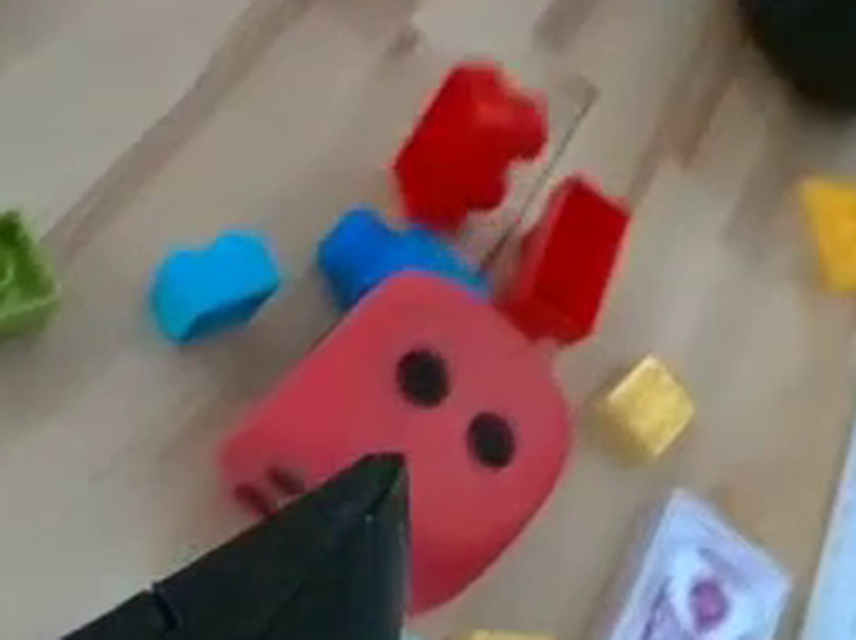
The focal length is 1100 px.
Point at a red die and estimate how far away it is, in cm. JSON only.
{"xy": [428, 387], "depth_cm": 32.1}
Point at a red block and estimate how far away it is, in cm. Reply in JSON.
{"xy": [482, 126], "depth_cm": 41.2}
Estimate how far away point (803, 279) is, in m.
0.552
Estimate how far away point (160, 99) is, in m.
0.395
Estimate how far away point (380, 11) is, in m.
0.465
